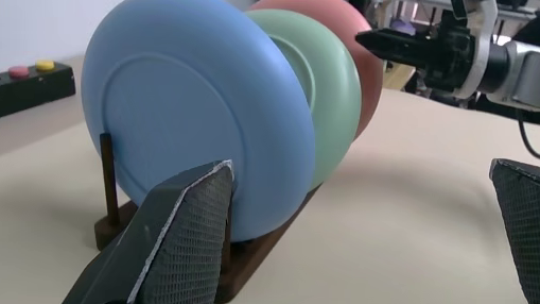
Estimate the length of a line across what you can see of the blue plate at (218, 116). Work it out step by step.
Physical size ≈ 15.5 cm
Endpoints: (84, 66), (314, 153)
Size in pixels = √((314 - 84)² + (153 - 66)²) = 246 px
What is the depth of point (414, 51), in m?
0.381
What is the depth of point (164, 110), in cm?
25.3
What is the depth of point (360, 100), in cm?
34.8
